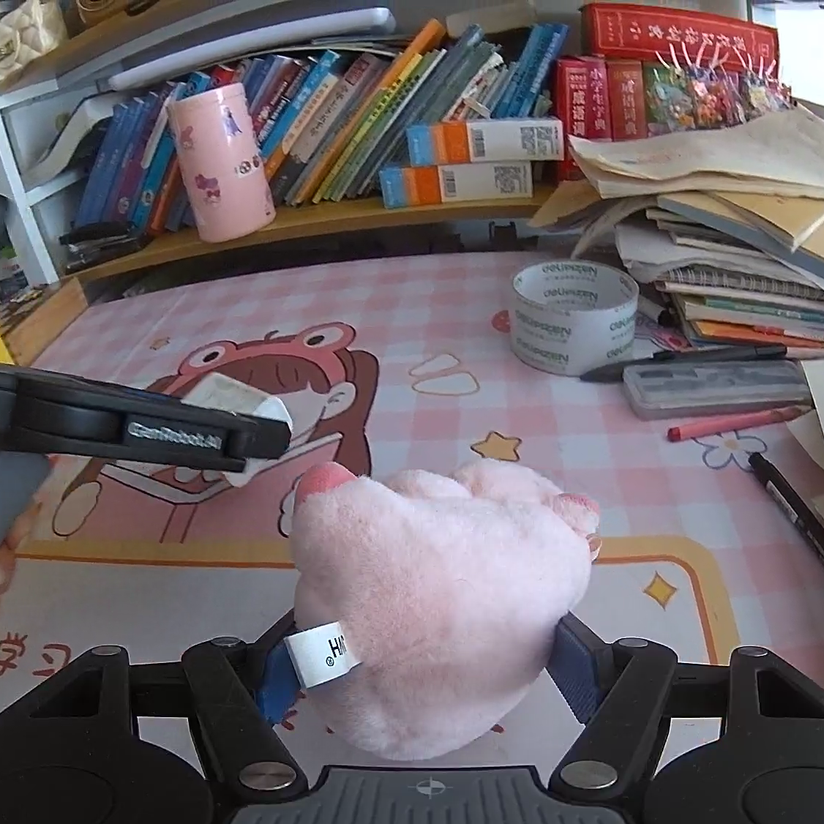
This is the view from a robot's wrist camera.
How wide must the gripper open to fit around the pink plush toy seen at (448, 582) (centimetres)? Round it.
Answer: 6
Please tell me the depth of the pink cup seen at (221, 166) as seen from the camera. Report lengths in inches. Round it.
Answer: 17
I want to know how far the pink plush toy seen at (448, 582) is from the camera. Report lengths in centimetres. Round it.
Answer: 11
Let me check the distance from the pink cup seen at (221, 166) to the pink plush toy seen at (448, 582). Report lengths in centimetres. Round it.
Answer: 51
